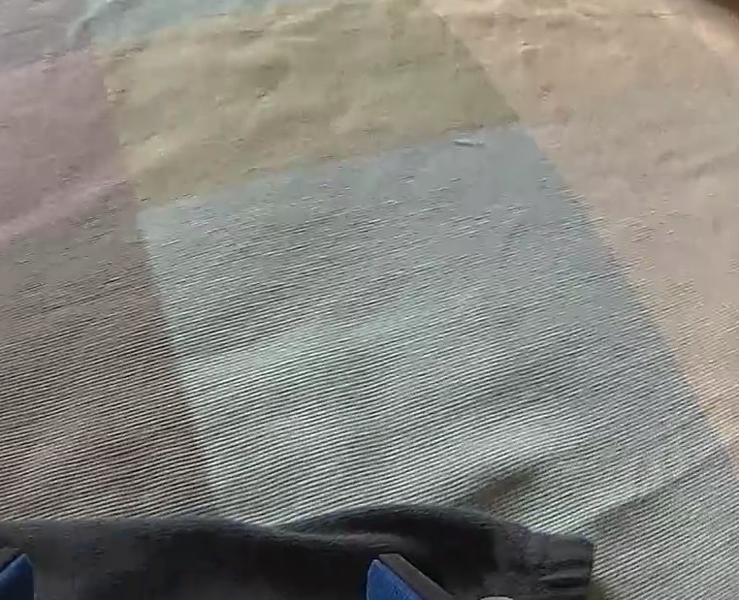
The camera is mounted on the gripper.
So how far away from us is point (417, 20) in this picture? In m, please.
About 0.365 m

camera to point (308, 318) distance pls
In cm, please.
About 25.9 cm

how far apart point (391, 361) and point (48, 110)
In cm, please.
About 21.2 cm

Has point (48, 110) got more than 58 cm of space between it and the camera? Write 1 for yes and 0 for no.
0

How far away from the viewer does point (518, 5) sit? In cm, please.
About 37.8 cm

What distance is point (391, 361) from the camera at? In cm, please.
About 25.0 cm

